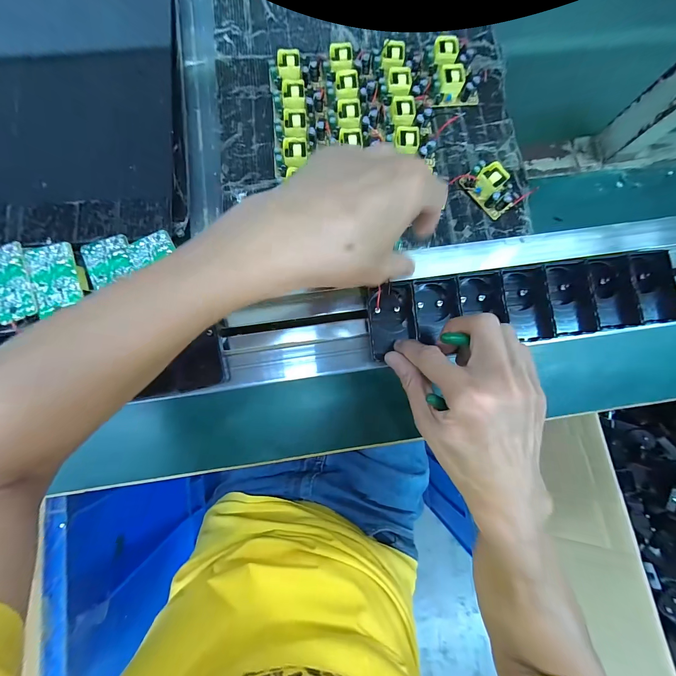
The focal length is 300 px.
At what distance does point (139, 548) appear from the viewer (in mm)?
467

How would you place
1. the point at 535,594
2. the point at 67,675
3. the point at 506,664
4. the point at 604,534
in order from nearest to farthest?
the point at 535,594
the point at 506,664
the point at 67,675
the point at 604,534

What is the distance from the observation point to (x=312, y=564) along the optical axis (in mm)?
341

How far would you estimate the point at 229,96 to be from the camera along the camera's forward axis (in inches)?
14.32

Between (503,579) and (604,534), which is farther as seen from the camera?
(604,534)

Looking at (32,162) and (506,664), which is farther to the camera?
(32,162)

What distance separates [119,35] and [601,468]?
0.80m

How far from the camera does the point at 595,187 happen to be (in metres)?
0.38

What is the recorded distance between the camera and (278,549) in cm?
35.4

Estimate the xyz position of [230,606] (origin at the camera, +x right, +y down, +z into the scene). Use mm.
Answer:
(-103, 257, 283)

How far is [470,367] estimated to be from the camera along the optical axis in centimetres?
21.8

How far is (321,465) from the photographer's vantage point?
0.44m

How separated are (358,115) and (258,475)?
0.49 meters

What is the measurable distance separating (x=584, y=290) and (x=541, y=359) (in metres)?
0.10

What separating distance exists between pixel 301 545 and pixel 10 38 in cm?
68.8

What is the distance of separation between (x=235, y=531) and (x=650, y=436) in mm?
753

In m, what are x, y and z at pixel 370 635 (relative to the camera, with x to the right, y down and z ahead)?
(0.034, 0.312, 0.310)

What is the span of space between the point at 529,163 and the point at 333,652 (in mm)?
583

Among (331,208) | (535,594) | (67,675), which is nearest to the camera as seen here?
(331,208)

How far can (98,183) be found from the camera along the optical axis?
32.4cm

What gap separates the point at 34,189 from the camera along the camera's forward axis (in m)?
0.32

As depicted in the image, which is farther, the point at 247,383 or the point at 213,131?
the point at 213,131

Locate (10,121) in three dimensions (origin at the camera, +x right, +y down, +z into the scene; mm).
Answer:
(-360, -238, 325)
